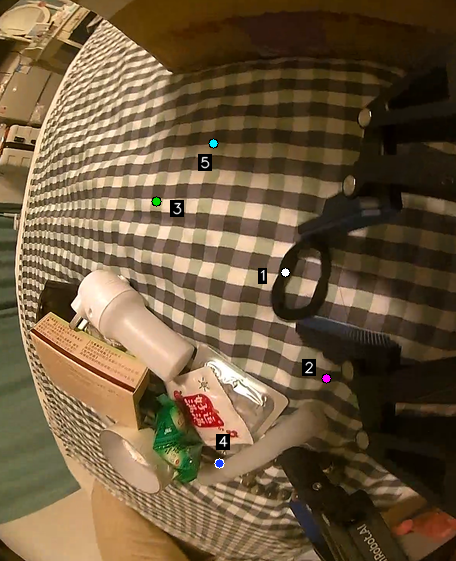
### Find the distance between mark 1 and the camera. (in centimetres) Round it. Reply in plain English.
12 centimeters, roughly.

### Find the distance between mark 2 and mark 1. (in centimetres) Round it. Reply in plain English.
Approximately 6 centimeters.

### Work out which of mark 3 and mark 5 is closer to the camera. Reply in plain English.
Closer: mark 5

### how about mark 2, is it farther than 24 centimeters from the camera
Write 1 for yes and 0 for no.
0

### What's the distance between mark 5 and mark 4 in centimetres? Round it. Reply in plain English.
It comes to 23 centimeters.

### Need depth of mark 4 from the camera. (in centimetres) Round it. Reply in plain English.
Maybe 15 centimeters.

